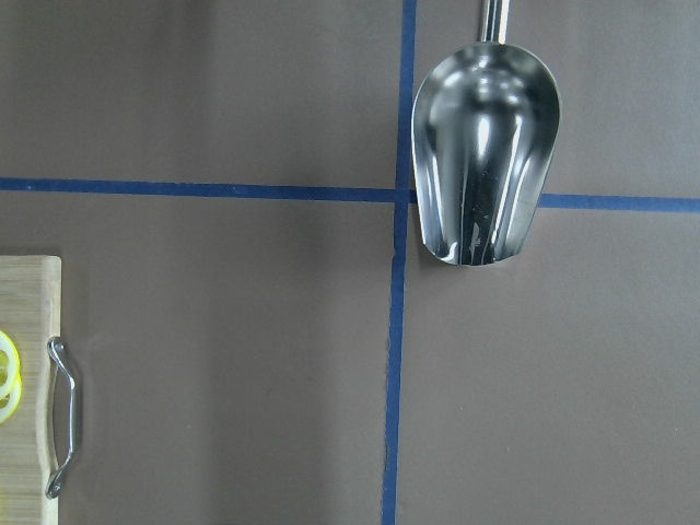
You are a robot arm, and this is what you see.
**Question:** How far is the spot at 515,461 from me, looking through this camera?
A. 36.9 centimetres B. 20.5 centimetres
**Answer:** A

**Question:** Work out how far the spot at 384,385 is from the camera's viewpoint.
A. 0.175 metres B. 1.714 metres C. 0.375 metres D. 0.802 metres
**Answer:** C

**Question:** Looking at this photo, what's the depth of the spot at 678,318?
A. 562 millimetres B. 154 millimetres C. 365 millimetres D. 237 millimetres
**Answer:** C

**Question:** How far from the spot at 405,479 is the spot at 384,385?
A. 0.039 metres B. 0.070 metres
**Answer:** B

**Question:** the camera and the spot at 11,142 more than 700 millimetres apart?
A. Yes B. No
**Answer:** B

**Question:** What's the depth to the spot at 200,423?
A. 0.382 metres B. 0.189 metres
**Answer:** A

